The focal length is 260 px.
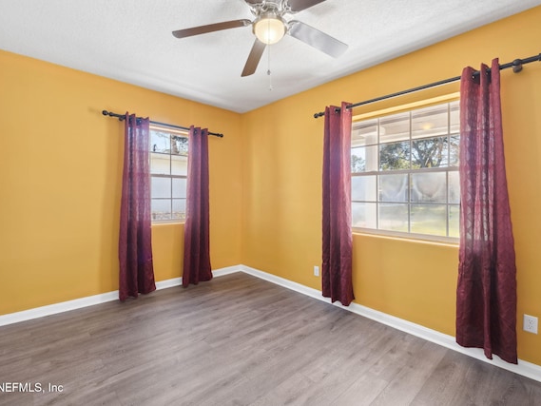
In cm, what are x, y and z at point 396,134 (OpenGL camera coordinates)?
(133, 72, -277)

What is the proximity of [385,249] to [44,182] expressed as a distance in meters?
3.66

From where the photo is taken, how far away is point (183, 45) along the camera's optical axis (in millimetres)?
2377

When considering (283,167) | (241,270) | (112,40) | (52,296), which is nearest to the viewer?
(112,40)

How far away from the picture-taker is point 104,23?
6.75ft

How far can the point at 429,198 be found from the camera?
8.39 feet

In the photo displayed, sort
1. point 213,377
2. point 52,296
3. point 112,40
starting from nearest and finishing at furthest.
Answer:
point 213,377, point 112,40, point 52,296

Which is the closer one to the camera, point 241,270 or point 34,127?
point 34,127

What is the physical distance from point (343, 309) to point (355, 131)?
6.77 feet

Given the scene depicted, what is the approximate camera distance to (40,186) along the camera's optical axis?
8.63 ft

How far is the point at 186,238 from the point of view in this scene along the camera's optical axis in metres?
3.64

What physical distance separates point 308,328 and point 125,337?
67.3 inches

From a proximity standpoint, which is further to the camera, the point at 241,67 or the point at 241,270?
the point at 241,270

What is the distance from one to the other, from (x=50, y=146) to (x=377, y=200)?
11.8 feet

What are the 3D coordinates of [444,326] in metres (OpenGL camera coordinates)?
(1.54, -1.09, -2.34)

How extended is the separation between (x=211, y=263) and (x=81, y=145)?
2.38m

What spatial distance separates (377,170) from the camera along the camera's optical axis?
2.88 meters

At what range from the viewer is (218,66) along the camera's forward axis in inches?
110

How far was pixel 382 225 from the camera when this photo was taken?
287cm

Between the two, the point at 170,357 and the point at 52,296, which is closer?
the point at 170,357

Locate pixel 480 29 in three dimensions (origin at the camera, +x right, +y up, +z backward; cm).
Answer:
(171, 141, -216)

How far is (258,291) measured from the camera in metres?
3.50

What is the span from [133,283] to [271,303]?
67.2 inches
